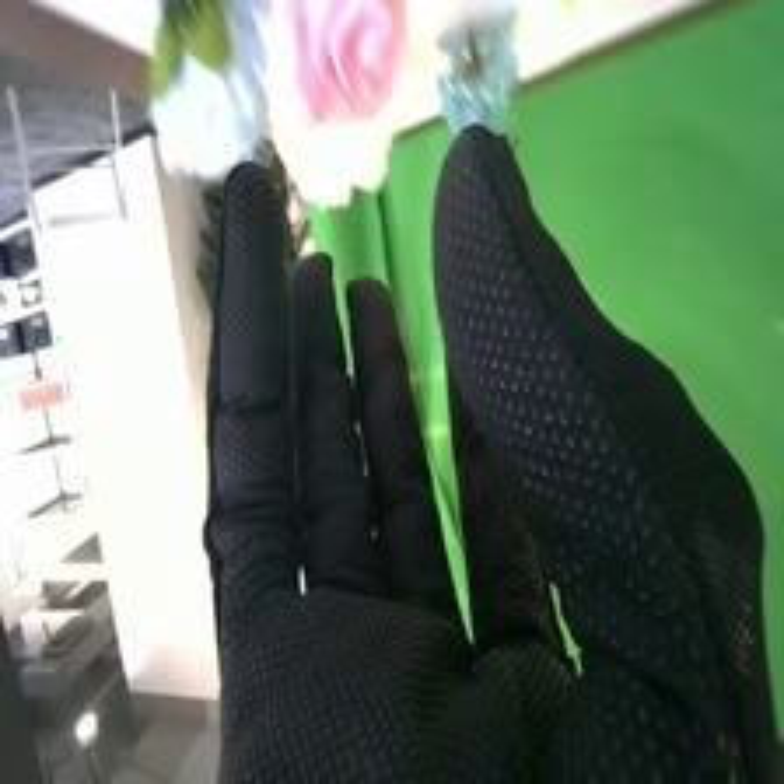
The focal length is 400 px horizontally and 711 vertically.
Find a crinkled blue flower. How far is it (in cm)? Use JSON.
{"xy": [481, 78], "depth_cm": 21.7}
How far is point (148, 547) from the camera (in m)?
2.907
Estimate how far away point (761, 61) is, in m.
0.896
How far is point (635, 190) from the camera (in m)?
1.019
